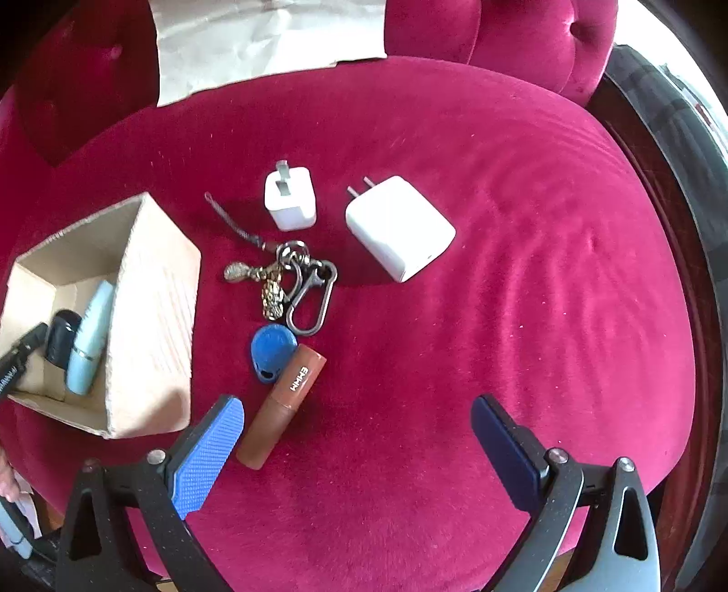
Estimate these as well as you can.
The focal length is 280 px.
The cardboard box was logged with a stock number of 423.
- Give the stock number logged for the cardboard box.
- 423
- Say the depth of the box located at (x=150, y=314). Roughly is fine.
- 107 mm
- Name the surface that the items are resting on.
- A magenta velvet seat
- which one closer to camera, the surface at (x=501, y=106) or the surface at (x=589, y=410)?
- the surface at (x=589, y=410)
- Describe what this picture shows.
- An open gripper is above a plush seat with two white plug-in chargers, a bunch of metal keyring pieces with a blue tag, a brown tube and an open cardboard box holding a few small items.
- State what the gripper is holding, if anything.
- The gripper's jaws are open and it isn't holding anything.
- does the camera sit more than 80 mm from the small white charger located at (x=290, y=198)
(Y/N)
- Y
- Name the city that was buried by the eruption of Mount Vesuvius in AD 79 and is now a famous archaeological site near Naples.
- The city was Pompeii, though nearby Herculaneum was buried too.
